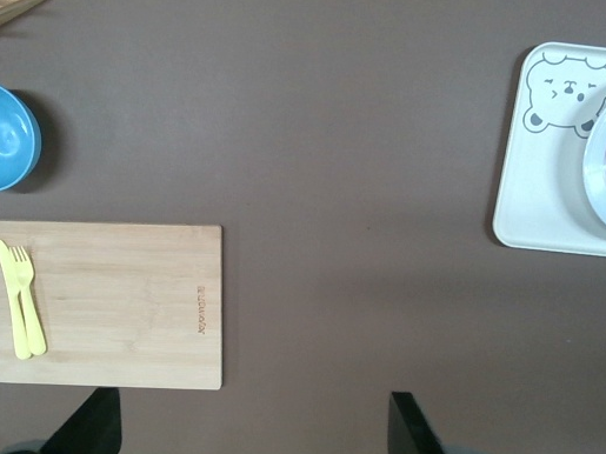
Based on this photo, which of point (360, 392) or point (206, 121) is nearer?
point (206, 121)

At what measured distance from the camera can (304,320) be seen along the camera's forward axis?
64.6 centimetres

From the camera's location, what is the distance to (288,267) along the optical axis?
0.635 m

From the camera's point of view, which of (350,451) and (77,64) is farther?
(350,451)

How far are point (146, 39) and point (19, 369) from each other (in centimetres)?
49.6

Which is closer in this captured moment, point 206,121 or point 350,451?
point 206,121

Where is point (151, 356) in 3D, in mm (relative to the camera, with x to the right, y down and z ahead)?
(-217, 186, 634)

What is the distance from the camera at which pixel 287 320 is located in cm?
64.5

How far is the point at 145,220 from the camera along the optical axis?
617 mm

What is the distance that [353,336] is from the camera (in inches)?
25.69

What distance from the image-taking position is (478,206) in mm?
633

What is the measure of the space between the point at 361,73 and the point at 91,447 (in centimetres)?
56.2

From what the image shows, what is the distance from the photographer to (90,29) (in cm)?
58.0

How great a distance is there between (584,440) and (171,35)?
0.829 m

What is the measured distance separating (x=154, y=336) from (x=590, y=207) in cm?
62.9

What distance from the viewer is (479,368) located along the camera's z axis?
0.667 m

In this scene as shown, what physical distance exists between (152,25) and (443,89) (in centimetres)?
38.5

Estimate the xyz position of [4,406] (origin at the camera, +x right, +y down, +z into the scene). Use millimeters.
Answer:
(-445, 267, 646)

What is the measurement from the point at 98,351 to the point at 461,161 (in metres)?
0.569

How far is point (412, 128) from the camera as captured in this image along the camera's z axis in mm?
615

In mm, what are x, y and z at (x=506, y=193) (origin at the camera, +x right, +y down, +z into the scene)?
(275, -45, 629)
